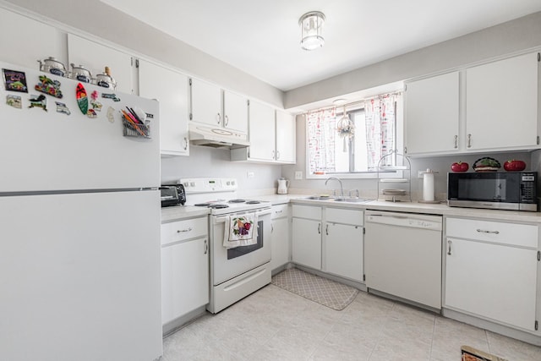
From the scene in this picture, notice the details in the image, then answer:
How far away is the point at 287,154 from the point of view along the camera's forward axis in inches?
142

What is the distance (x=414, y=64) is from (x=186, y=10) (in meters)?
2.27

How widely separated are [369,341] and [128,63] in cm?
291

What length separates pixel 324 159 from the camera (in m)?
3.46

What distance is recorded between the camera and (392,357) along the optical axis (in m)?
1.58

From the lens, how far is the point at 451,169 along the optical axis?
2.29 meters

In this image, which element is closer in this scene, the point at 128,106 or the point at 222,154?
the point at 128,106

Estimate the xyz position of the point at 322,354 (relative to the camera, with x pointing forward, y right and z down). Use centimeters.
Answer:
(161, 37, 123)

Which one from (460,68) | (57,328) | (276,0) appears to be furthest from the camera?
(460,68)

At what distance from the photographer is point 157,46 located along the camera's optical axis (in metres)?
2.09

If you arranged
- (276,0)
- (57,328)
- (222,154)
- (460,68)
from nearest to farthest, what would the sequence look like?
(57,328)
(276,0)
(460,68)
(222,154)

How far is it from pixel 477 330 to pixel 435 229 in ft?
2.71

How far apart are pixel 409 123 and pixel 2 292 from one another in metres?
3.21

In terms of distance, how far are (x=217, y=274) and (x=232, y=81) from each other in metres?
2.16

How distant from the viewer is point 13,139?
3.38 ft

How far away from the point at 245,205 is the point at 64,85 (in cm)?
164

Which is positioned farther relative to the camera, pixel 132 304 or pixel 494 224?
pixel 494 224

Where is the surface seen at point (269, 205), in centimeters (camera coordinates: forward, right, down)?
(262, -1, 29)

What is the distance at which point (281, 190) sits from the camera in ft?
12.3

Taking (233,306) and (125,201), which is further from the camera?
(233,306)

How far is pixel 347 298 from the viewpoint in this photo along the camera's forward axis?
7.68 ft

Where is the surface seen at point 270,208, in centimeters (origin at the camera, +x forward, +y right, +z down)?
(263, 0, 32)

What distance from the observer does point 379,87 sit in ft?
8.74
